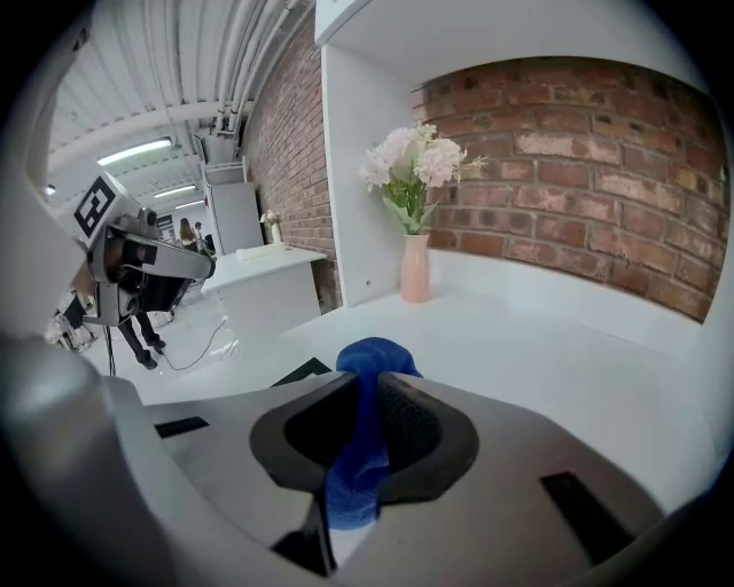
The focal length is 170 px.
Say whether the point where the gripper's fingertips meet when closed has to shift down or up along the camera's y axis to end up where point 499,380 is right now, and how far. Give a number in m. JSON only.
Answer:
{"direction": "down", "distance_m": 0.051}

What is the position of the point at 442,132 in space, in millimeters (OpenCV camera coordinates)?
(188, -394, 336)

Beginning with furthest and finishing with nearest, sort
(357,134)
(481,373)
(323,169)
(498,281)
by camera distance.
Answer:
(323,169)
(498,281)
(357,134)
(481,373)

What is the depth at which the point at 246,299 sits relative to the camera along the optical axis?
27.26 inches

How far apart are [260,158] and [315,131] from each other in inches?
52.98

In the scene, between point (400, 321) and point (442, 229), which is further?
point (442, 229)

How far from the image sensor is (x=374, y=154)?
198 millimetres

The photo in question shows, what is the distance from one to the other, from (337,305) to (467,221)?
835 millimetres

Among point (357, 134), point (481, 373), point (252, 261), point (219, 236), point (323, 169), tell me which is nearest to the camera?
point (481, 373)

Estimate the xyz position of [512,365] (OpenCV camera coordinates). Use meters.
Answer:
(0.177, 0.097, 0.168)

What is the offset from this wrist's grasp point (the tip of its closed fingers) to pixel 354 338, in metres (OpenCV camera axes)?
(-0.013, 0.023, 0.142)

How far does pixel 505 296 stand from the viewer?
304 millimetres

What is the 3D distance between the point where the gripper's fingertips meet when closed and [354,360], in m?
0.008

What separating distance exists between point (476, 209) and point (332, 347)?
17.02 inches

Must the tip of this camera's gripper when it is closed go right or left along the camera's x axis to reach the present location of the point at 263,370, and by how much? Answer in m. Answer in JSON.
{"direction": "left", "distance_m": 0.128}

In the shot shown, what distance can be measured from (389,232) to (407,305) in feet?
0.51

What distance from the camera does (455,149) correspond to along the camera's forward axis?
0.553 ft

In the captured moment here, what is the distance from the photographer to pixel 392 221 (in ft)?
1.15

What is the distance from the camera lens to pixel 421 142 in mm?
178

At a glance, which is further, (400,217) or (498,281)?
(498,281)

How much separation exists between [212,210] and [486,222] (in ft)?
7.81

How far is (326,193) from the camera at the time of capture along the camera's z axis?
78.0 cm

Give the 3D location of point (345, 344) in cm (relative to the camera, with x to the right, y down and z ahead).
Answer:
(-3.2, 8.1, 23.8)

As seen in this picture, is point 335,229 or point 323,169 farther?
point 323,169

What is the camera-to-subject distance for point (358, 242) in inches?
12.14

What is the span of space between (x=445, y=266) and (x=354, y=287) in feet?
0.73

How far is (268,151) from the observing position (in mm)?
1232
